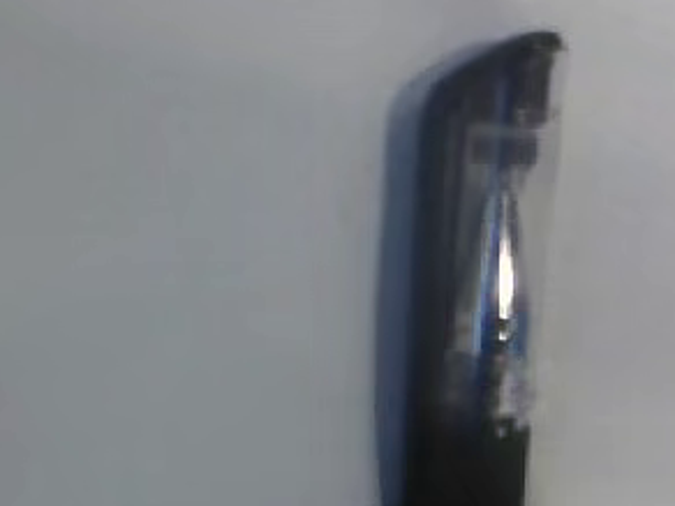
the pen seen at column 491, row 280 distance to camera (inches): 4.2
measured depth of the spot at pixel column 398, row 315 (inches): 4.5
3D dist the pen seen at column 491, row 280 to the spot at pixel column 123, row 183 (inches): 1.4
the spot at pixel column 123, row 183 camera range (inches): 4.3
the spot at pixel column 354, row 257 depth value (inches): 4.4
